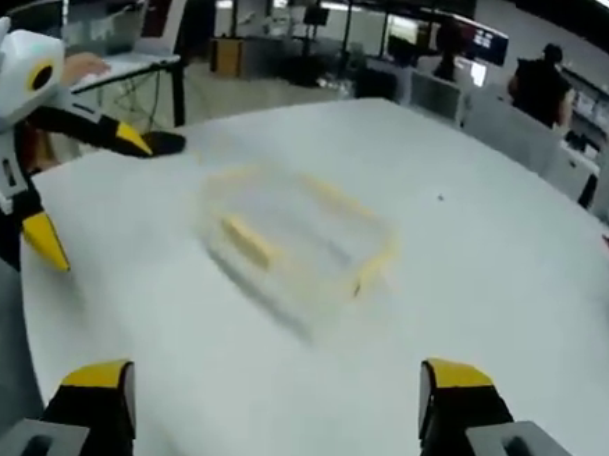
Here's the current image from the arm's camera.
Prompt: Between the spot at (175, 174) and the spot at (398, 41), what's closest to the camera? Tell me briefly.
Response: Should be the spot at (175, 174).

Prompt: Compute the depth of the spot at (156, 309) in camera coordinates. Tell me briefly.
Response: Maybe 23.6 centimetres.

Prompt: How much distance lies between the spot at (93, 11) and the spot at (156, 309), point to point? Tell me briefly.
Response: That's roughly 590.6 centimetres.

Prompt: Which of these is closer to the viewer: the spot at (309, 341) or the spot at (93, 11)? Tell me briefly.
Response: It's the spot at (309, 341).

